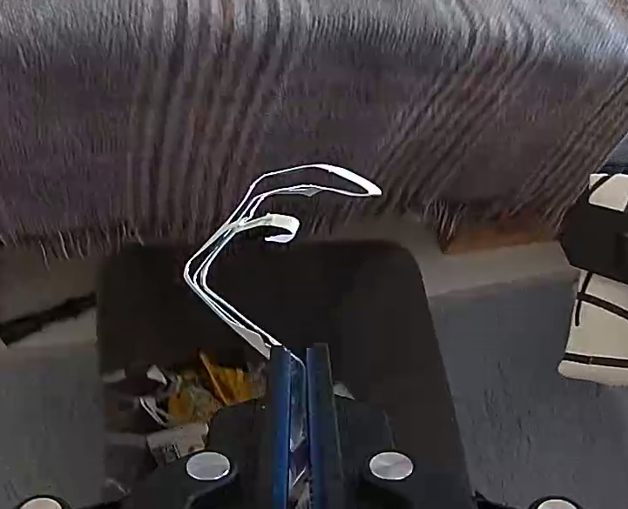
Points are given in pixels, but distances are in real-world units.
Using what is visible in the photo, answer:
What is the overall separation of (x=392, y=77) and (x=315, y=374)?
0.16 meters

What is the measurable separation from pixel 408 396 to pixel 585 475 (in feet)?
1.29

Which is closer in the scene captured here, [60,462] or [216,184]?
[216,184]

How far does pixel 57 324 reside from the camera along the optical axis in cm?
44.1

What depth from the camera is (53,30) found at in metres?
0.16

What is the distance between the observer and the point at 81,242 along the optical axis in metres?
0.27

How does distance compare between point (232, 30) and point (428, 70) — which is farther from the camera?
point (428, 70)

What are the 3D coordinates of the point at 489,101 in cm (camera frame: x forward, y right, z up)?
(25.1, 8.8, 7.6)

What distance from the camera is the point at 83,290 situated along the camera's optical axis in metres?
0.45

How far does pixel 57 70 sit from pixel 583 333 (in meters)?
0.19

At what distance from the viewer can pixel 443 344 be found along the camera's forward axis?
1.861 feet

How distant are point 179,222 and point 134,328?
62 millimetres

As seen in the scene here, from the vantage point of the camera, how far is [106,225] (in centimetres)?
26.7

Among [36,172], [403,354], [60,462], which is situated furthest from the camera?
[60,462]

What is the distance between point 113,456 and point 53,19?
202mm

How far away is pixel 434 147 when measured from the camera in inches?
11.01

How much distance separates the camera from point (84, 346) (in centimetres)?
45.2

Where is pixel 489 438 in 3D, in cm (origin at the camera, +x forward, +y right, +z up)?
(52.8, 18.6, -19.8)

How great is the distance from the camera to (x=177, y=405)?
40.3 cm

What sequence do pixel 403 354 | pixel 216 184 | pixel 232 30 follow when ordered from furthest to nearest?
pixel 403 354 > pixel 216 184 > pixel 232 30

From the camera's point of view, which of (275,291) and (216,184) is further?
(275,291)

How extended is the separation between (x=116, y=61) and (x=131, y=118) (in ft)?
0.11

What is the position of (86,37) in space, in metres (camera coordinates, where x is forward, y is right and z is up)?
(0.164, -0.079, 0.075)
